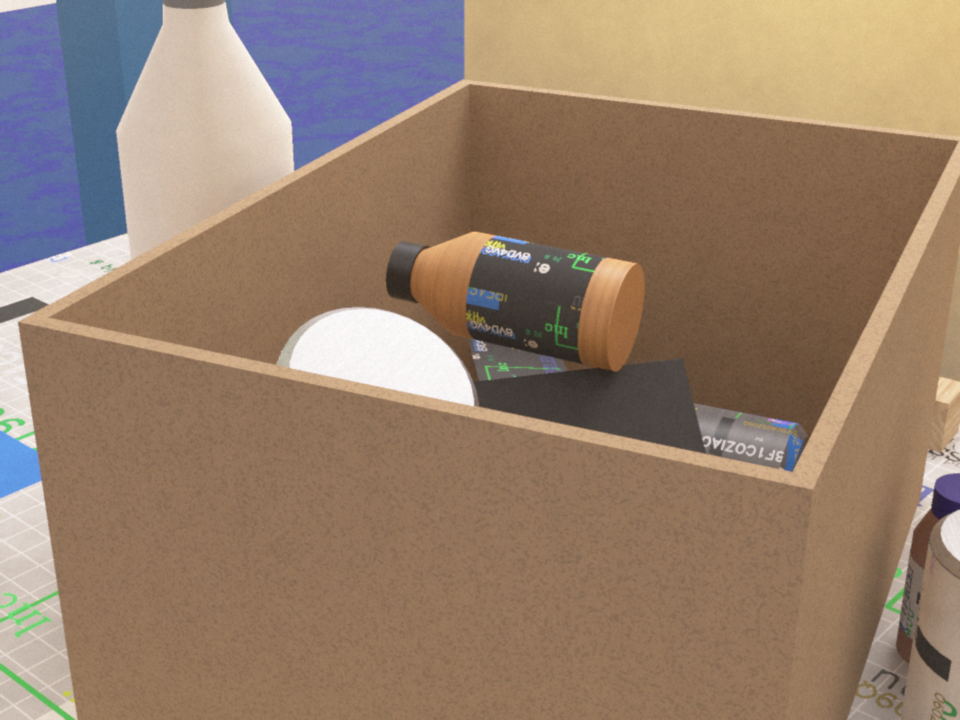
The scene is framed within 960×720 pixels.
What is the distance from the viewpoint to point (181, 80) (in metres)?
0.691

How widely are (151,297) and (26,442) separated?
35.3 centimetres

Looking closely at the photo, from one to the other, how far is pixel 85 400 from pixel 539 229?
0.397m

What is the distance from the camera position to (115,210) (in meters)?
2.525

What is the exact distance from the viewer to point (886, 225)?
30.93 inches

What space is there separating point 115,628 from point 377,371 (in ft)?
0.496

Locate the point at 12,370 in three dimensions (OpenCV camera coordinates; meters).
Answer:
(-0.329, 0.007, 1.003)

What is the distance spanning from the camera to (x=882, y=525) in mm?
655

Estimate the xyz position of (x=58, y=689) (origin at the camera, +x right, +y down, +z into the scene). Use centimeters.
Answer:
(-20.3, 15.9, 68.5)

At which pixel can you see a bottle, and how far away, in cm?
(525, 296), 67.9 cm

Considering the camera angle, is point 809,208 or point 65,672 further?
point 809,208

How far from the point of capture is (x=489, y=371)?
81.7 cm

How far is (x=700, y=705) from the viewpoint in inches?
18.68

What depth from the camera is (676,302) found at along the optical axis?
0.857m

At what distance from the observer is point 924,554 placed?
0.677 m

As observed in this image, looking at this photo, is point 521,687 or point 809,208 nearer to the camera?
point 521,687

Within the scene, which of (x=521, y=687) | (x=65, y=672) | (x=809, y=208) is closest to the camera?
(x=521, y=687)

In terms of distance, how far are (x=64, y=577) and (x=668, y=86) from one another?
93.4cm
